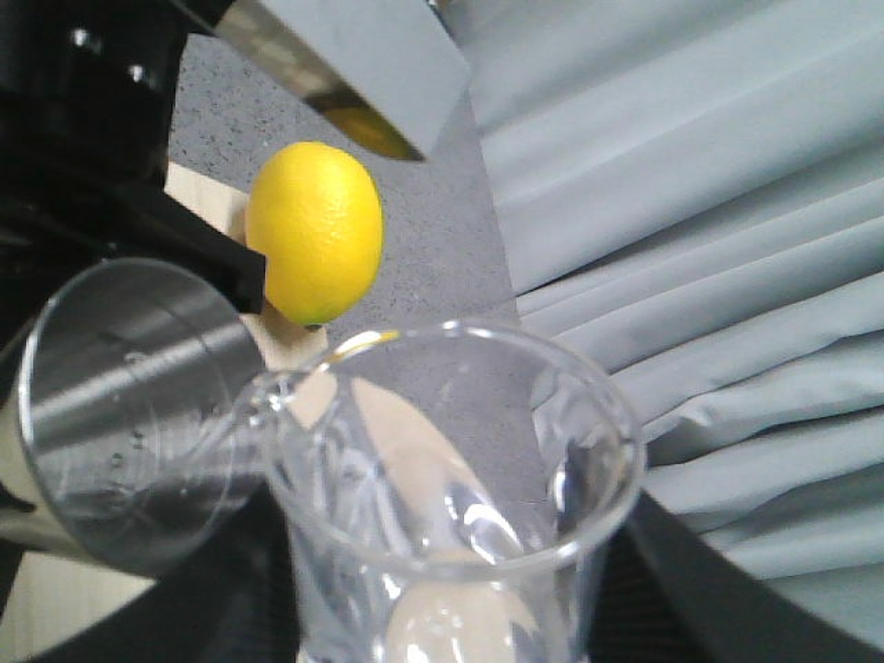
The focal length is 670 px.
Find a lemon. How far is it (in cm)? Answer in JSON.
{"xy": [314, 217], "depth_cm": 29.3}
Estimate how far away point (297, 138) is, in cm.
43.4
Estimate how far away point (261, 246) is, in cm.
29.6
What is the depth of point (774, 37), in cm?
63.8
